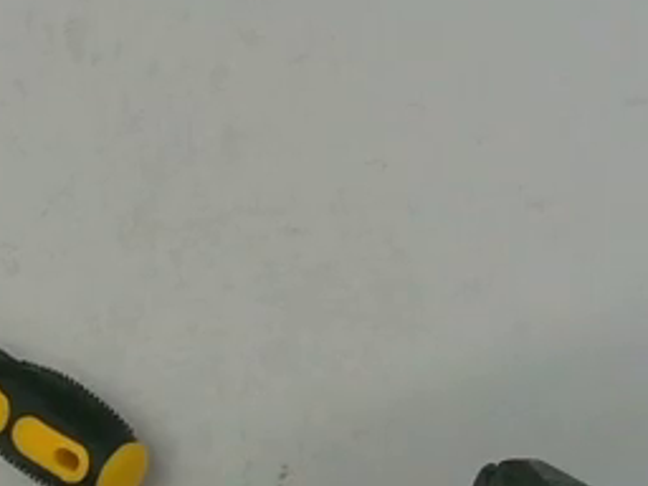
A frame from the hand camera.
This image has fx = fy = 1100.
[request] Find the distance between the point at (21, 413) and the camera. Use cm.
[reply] About 26.1 cm from the camera.
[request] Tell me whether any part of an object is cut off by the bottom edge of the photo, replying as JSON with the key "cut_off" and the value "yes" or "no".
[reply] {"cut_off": "yes"}
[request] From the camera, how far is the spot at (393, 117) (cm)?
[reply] 33.2 cm, roughly.
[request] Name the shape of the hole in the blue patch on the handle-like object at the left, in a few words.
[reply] The patch is yellow; its hole is roundish.
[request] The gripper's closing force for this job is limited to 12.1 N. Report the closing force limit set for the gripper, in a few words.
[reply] 12.1 N
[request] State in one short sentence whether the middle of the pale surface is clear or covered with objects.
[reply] The middle of the pale surface is clear.
